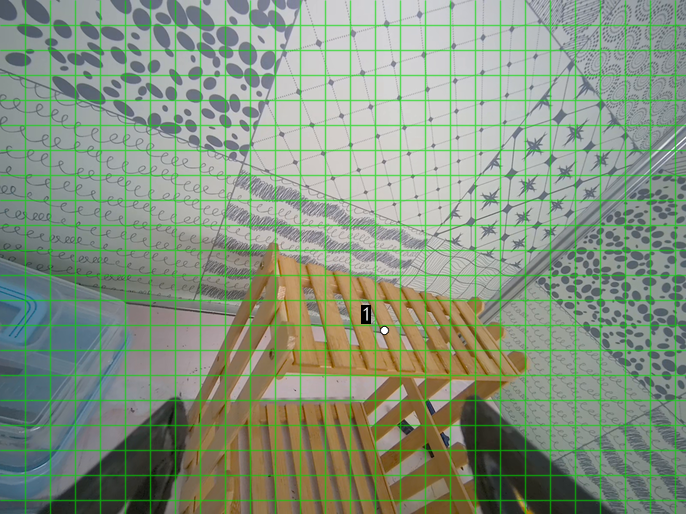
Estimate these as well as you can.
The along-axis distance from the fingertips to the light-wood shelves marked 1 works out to 5.4 in.
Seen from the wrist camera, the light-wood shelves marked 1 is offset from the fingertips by 2.1 in to the right.
